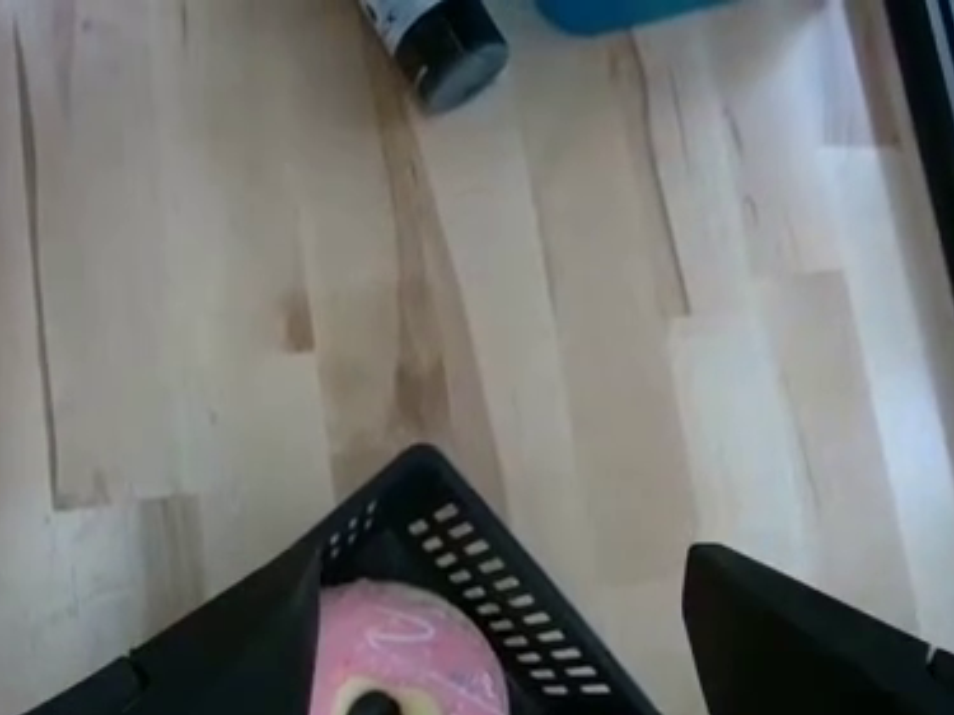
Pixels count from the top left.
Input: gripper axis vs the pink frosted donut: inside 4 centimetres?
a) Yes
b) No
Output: b)
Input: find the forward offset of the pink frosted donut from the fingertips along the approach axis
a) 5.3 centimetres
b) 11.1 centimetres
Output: b)
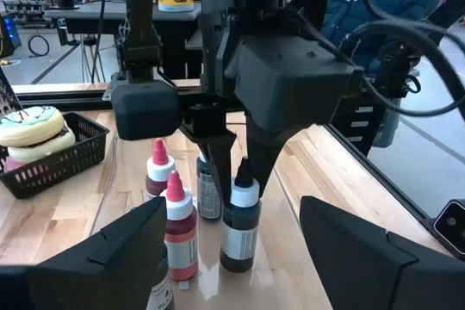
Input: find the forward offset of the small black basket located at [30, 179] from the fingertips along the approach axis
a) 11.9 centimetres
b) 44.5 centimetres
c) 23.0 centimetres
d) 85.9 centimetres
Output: c)
